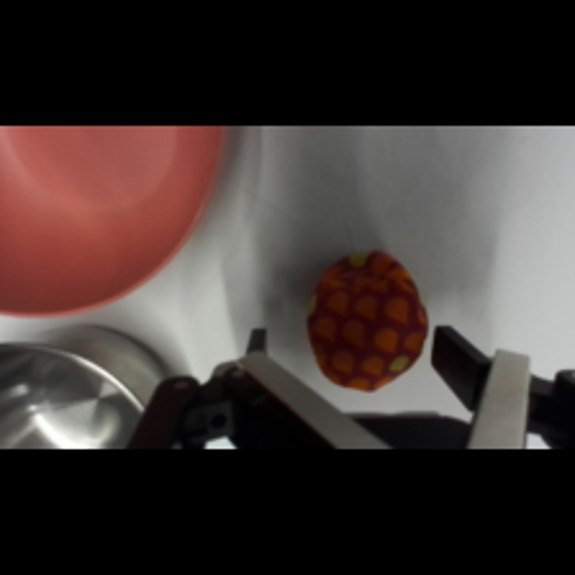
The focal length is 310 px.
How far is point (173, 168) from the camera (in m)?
0.166
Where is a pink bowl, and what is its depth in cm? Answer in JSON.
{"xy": [91, 211], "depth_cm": 17.3}
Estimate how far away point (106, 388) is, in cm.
20.8
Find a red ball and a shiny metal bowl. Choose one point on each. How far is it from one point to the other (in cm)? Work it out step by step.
Red ball: pixel (368, 319), depth ≈ 13.2 cm
Shiny metal bowl: pixel (65, 391), depth ≈ 20.9 cm
Difference in the image plane ≈ 19.2 cm
Depth difference = 20.9 - 13.2 = 7.7 cm
Straight-line distance = √(difference in the image plane² + depth difference²) = √(19.2² + 7.7²) = 20.7 cm
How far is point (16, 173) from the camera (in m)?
0.166
